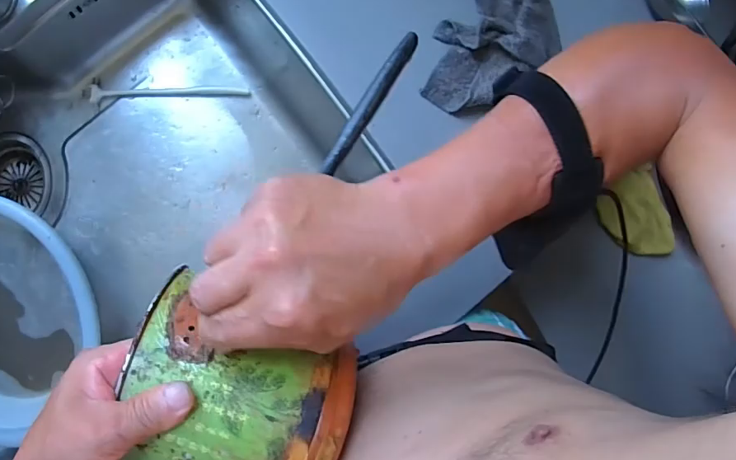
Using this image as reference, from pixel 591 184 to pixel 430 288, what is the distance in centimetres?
21.4

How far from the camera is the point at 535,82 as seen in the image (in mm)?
267

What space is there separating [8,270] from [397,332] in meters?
0.501

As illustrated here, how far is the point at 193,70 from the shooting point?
0.616 m

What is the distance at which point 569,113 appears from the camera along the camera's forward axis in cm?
25.7

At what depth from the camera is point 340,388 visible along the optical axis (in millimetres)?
301

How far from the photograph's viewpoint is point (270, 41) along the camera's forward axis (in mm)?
601

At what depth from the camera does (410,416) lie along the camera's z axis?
0.995ft

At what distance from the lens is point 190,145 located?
622 mm

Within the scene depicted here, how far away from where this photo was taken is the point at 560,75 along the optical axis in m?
0.261

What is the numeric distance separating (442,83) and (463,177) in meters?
0.233

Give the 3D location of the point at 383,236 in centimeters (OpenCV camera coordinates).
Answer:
(0.8, 0.3, 25.4)

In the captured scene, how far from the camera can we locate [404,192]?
263 millimetres

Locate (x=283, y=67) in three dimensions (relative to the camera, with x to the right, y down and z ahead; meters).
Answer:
(-0.103, -0.207, 0.616)

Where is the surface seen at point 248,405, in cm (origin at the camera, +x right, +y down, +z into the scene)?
(-6.7, 10.3, 27.9)

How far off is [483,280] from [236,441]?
0.292 m

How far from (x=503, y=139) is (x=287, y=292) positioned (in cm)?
13.9
